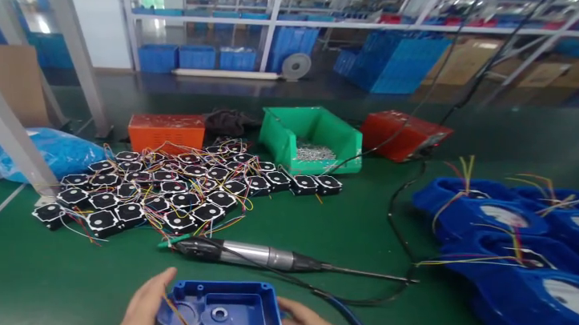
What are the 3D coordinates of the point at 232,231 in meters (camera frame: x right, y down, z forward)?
(-0.089, 0.150, 0.397)

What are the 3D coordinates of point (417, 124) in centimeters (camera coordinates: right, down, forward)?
(27.8, -10.8, 75.7)

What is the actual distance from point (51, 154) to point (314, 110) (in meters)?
0.611

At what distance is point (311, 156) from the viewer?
62.8cm

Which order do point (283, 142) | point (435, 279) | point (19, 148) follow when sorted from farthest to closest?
point (283, 142) > point (435, 279) > point (19, 148)

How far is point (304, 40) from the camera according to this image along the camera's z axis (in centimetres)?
434.0

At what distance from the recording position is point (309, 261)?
0.352 meters

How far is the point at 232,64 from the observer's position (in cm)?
436.2

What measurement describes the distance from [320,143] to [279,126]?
0.512 ft

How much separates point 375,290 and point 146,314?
304mm

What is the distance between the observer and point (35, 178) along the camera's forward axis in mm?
322

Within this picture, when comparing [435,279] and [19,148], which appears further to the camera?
[435,279]

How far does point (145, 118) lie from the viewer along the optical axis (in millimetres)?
536

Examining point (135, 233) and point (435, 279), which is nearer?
point (135, 233)

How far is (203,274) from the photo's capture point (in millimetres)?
316

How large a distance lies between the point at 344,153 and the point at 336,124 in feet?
0.299

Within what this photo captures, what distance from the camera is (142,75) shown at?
4319 millimetres

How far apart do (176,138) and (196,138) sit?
0.045 m

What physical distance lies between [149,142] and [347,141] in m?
0.426

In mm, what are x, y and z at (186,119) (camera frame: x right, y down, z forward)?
(-231, -133, 568)

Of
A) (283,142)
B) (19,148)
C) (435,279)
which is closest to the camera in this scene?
(19,148)

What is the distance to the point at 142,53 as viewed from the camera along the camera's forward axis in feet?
13.841

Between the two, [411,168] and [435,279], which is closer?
[435,279]
